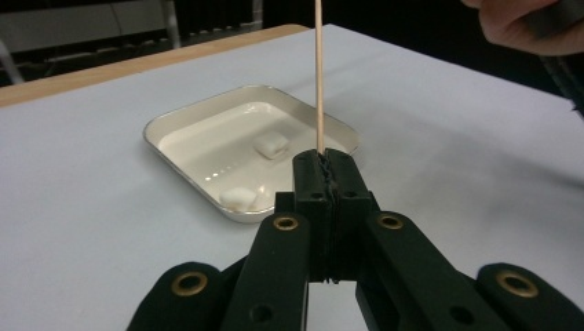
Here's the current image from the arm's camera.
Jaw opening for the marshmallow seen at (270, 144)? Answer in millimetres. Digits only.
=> 24
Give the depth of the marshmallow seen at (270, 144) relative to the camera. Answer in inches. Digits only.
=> 10.2
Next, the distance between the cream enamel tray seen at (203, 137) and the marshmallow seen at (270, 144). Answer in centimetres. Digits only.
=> 6.8
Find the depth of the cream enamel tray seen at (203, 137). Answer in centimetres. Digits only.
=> 28.0
